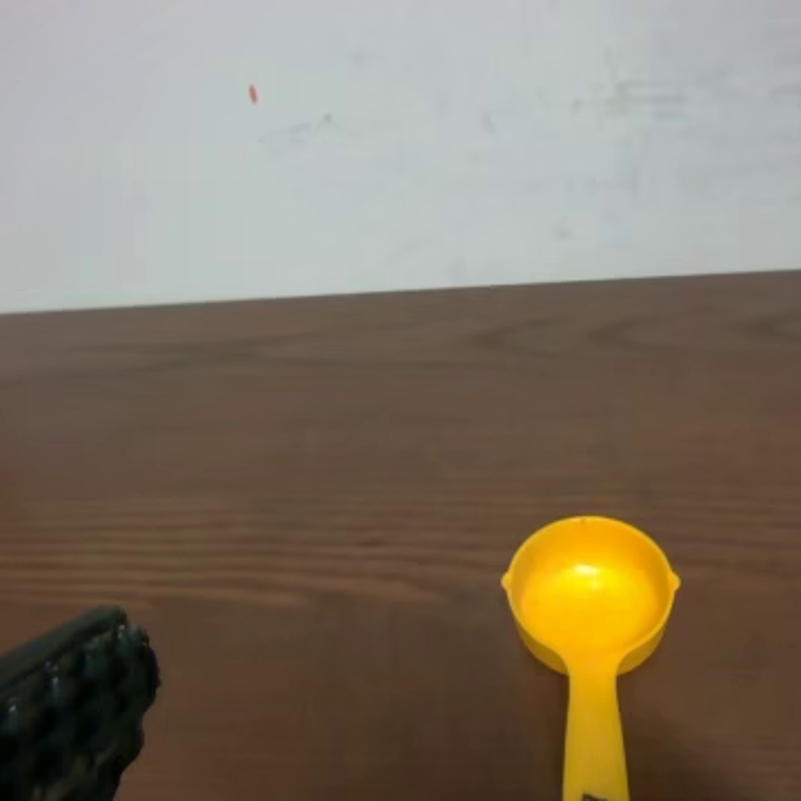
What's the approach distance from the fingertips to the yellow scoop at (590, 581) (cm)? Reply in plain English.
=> The yellow scoop at (590, 581) is 17.4 cm ahead.
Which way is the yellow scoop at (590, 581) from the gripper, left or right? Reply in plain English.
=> My answer: right.
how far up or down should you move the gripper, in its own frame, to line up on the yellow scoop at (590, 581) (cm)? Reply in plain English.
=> You'd move 13.4 cm down.
